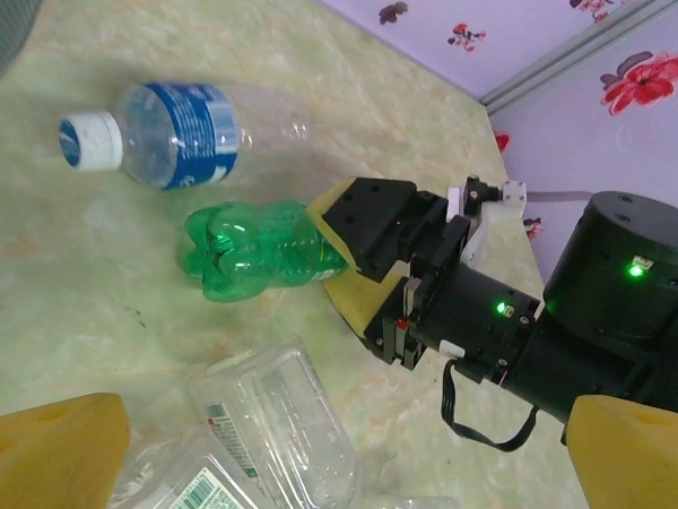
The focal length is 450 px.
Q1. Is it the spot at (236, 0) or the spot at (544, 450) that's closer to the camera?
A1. spot at (236, 0)

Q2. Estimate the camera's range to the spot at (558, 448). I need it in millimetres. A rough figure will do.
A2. 539

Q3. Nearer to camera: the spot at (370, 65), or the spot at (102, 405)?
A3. spot at (102, 405)

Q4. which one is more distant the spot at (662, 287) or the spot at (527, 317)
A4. spot at (527, 317)

